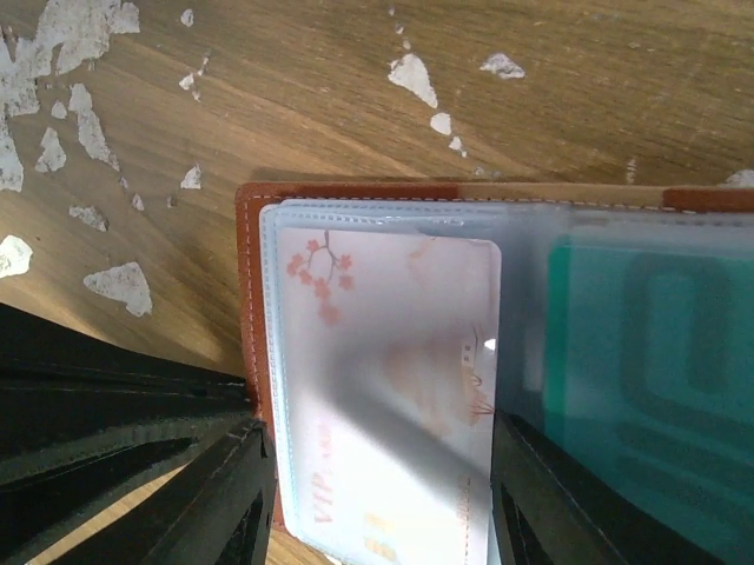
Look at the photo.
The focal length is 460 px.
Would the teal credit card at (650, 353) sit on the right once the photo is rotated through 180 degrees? no
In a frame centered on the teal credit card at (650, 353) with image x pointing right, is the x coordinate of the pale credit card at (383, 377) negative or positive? negative
